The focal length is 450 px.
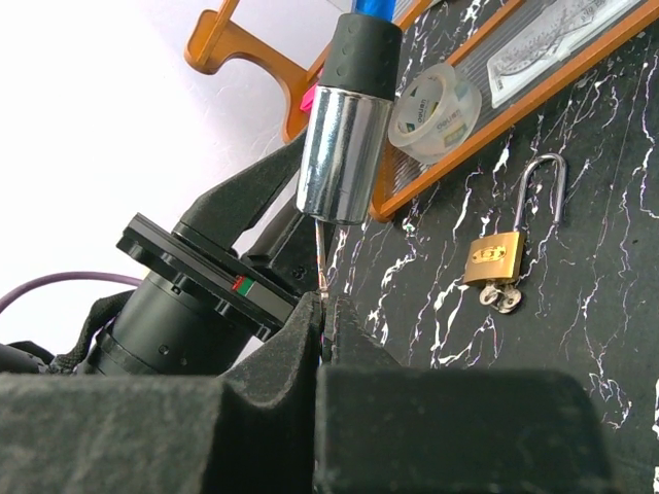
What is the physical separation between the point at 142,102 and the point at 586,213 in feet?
2.10

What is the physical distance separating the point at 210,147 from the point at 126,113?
0.434 feet

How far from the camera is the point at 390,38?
5.19 inches

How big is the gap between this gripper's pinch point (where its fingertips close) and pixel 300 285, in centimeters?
3.8

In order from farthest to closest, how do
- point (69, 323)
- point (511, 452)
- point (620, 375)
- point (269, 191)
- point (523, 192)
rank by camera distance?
1. point (69, 323)
2. point (523, 192)
3. point (620, 375)
4. point (269, 191)
5. point (511, 452)

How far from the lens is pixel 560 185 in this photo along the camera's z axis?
1.253 feet

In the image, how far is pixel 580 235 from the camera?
352mm

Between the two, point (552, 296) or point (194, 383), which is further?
point (552, 296)

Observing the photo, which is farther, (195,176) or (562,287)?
(195,176)

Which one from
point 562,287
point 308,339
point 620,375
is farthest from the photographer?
point 562,287

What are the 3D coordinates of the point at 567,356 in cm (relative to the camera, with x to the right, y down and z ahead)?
(17.7, 8.1, 32.1)

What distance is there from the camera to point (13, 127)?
0.63 meters

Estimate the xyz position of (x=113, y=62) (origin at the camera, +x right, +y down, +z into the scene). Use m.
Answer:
(-0.324, -0.279, 0.686)

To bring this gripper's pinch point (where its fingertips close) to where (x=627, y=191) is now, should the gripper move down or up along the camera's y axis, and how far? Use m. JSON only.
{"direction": "up", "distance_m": 0.062}

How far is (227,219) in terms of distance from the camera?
176 mm

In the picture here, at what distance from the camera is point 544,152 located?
1.369 ft

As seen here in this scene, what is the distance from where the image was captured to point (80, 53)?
2.189 feet

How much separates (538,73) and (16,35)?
679 mm

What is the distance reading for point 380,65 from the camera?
13.2cm

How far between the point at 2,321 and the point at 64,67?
1.203ft

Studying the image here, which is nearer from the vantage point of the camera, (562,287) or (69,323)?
(562,287)

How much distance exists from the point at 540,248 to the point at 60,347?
64.1 centimetres

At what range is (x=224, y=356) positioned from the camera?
200mm

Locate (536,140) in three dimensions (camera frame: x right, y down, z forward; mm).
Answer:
(205, -105, 430)

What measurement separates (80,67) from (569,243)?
2.268 feet

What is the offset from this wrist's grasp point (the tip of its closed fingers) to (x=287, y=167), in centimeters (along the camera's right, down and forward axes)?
(-1.6, -5.2, 3.8)

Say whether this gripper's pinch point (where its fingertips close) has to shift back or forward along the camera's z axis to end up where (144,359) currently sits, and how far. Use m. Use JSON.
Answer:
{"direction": "forward", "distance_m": 0.039}
